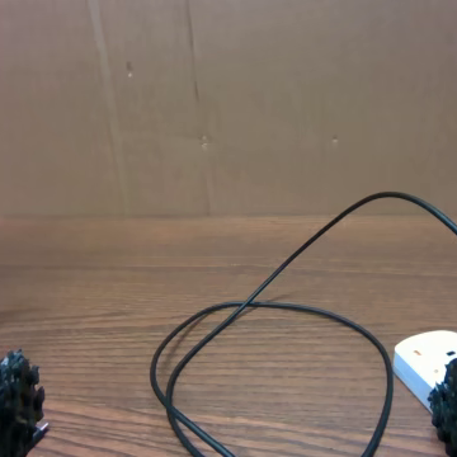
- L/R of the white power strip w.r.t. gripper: Right
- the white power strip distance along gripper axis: 6.9 inches
